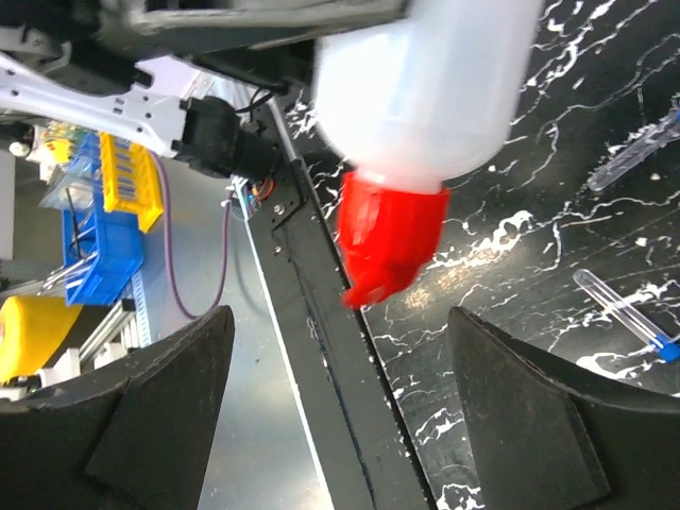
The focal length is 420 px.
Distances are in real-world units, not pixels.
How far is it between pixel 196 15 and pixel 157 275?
2.472ft

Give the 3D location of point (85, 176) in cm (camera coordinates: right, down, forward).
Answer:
(-55.1, -17.6, 87.8)

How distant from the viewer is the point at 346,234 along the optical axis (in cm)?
13.6

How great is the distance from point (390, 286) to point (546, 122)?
0.309 meters

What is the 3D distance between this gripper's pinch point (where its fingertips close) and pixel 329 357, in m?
0.349

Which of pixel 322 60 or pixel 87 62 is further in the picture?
pixel 87 62

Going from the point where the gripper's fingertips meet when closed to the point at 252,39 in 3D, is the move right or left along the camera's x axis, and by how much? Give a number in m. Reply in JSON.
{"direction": "left", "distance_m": 0.024}

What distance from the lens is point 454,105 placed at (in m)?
0.112

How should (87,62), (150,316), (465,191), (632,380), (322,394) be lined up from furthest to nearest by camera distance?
(150,316), (322,394), (465,191), (632,380), (87,62)

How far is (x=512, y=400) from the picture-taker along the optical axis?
0.091 m

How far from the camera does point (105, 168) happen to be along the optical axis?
785mm

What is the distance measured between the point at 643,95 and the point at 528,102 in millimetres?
86

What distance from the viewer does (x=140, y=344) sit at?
0.801 metres

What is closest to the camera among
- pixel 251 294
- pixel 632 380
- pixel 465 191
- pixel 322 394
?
pixel 632 380

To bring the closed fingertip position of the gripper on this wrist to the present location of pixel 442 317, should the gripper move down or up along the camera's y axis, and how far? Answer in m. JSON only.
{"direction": "down", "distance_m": 0.036}

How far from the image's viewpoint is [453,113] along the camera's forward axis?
0.112 metres

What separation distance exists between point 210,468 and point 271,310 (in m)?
0.263

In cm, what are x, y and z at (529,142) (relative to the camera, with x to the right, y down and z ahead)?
(16.5, -10.4, 36.7)

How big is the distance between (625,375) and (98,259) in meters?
0.829

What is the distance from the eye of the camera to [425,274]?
0.419 metres

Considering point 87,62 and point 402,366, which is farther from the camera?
point 402,366

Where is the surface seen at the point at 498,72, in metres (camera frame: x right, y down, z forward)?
(0.043, -0.052, 0.114)

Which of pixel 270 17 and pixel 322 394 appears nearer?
pixel 270 17

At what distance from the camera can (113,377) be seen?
0.084 meters

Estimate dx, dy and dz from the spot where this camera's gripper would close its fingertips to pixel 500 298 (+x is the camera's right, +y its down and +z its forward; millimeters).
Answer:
(140, 15, 218)

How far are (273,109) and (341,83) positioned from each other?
0.536m

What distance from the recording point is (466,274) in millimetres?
391
